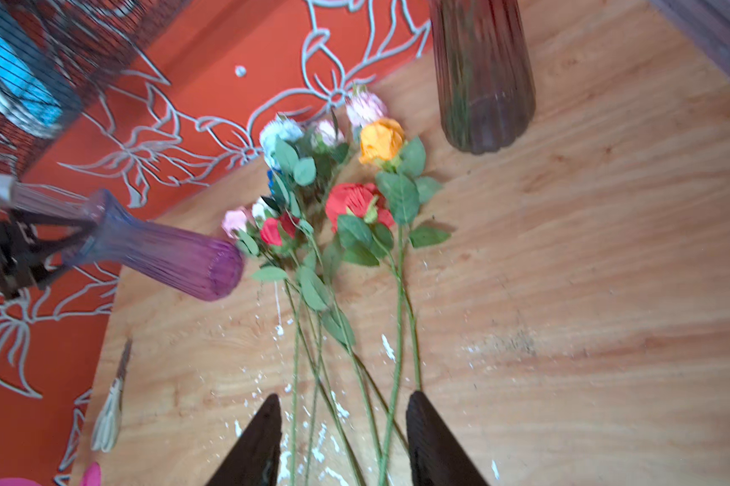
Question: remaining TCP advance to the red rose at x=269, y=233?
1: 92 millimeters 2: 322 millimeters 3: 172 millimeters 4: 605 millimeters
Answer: 2

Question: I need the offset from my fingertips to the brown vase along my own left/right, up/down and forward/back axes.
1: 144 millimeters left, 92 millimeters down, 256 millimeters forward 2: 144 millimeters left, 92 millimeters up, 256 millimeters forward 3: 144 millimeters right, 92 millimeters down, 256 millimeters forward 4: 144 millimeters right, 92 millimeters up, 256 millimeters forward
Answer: 4

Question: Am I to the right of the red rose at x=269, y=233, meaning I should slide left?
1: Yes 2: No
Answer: 1

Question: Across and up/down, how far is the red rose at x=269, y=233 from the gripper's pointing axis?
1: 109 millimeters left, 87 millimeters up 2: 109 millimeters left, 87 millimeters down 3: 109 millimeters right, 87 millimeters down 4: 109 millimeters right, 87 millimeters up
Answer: 2

